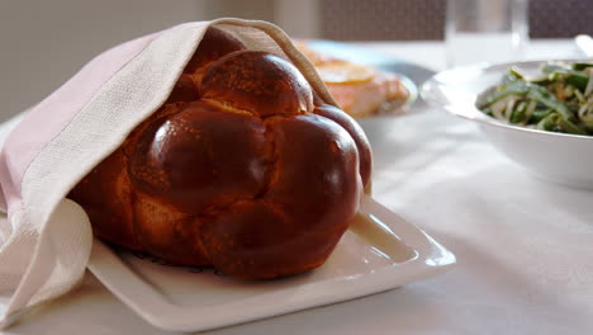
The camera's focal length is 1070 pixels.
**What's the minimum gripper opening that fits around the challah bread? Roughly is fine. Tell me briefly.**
The challah bread: about 0.16 meters.

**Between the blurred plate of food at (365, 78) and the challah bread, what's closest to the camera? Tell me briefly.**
The challah bread sits closer.

